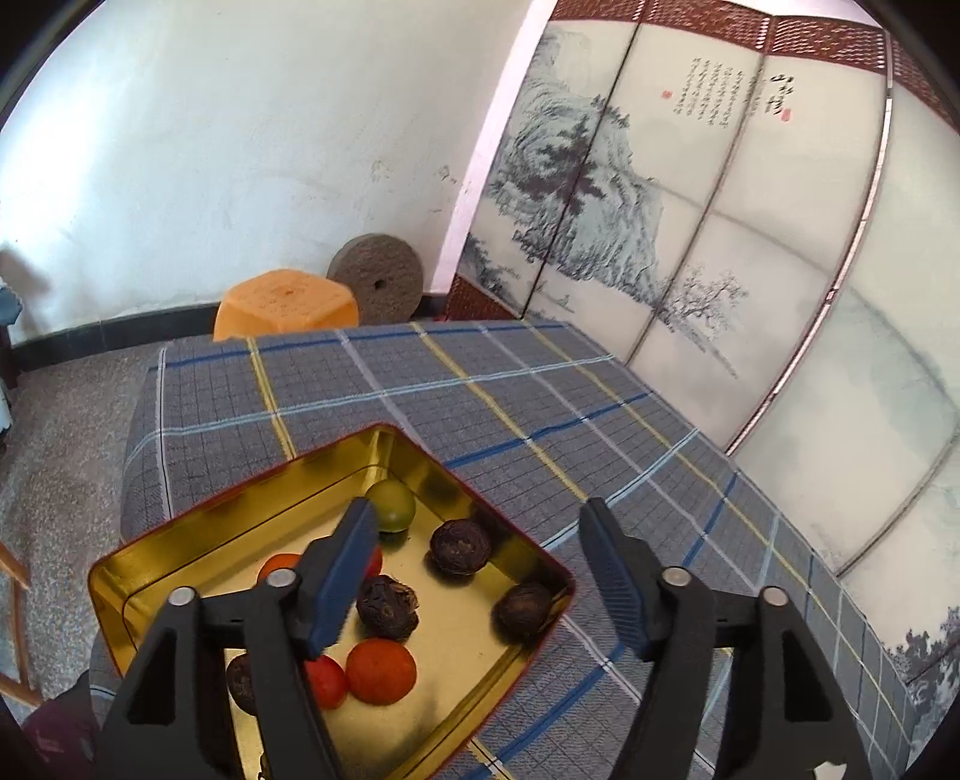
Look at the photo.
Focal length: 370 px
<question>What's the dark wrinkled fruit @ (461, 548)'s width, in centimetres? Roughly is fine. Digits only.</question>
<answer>4</answer>
